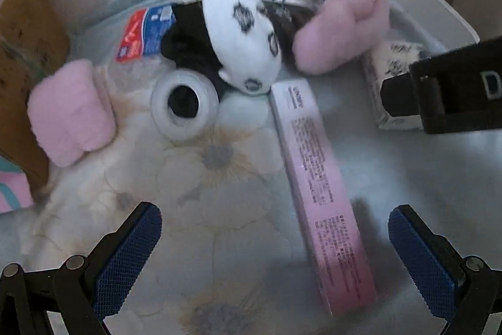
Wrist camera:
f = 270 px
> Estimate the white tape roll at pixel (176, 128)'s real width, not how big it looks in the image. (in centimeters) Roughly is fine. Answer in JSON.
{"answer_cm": 4}
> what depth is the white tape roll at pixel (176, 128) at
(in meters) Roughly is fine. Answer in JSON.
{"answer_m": 0.16}
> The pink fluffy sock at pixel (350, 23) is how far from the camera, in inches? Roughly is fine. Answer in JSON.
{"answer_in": 6}
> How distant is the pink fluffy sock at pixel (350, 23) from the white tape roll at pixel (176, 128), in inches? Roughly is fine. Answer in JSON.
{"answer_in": 5}
